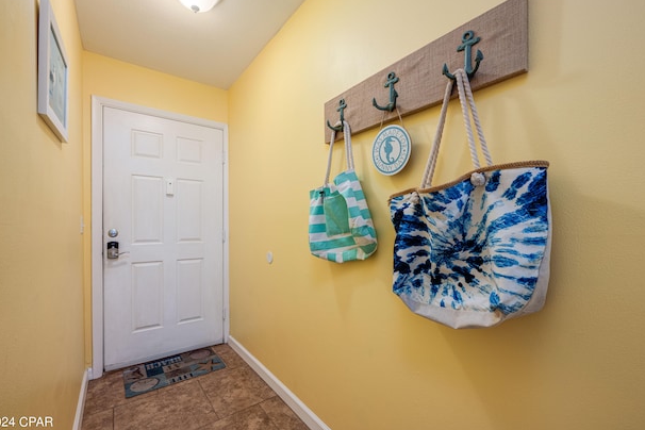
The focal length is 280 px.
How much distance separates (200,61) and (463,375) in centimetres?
253

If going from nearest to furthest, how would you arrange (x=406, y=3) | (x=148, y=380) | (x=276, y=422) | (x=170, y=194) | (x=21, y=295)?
(x=21, y=295) → (x=406, y=3) → (x=276, y=422) → (x=148, y=380) → (x=170, y=194)

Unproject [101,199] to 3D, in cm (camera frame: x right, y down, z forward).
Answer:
(-164, -11, 205)

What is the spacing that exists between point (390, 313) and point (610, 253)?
0.68 meters

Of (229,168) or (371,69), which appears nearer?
(371,69)

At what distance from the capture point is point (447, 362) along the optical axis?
0.94 meters

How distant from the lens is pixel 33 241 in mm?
810

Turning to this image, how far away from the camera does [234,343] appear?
2.43 meters

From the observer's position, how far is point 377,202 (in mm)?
1176

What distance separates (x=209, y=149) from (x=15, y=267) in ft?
6.52

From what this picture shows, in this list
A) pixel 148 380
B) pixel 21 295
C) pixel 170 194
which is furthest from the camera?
pixel 170 194

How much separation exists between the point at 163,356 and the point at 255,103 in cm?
217

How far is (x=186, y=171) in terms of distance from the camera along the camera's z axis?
2386mm

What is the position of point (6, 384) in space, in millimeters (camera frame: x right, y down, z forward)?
(-690, 371, 597)

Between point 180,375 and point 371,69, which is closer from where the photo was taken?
point 371,69

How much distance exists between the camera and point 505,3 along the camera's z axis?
2.58 feet

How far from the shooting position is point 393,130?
1.06m

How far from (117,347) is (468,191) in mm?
2603

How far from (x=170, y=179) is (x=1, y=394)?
77.2 inches

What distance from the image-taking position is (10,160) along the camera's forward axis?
649mm

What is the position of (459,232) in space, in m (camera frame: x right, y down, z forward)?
(0.39, 0.05, 0.80)

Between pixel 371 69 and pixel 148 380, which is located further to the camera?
pixel 148 380

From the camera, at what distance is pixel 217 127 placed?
256 centimetres
